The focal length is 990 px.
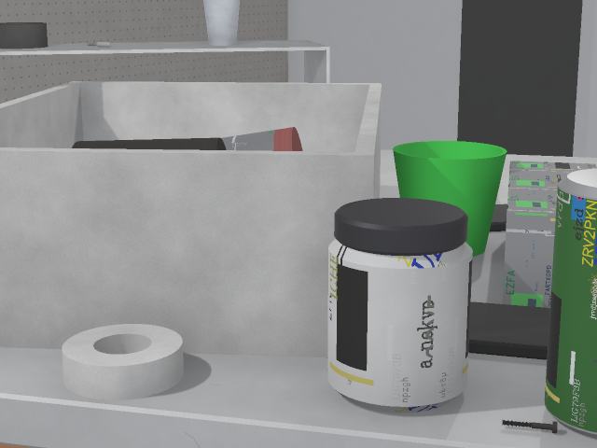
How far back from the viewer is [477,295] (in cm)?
69.0

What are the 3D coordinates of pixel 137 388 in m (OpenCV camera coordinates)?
(-0.085, 0.087, 0.520)

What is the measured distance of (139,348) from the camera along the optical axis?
1.845 ft

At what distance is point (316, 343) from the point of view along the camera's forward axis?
575 mm

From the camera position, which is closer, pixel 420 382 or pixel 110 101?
pixel 420 382

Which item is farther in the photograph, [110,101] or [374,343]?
[110,101]

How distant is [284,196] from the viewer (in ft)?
1.824

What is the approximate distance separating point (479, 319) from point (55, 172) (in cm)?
27.3

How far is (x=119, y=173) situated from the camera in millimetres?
562

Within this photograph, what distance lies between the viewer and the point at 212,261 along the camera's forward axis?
569 mm

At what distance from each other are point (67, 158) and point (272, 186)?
0.119 metres

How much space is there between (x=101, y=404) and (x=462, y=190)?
1.168ft

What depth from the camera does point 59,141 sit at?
89.1 centimetres

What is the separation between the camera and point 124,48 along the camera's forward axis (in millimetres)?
2004

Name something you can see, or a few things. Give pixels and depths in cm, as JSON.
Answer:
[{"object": "bolt", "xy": [534, 425], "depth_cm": 48.0}, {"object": "jar", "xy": [399, 303], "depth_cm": 48.3}, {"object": "cup", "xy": [453, 179], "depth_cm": 75.6}]

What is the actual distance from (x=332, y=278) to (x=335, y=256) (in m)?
0.013

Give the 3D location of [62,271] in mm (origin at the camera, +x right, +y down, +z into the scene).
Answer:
(-139, 28, 579)
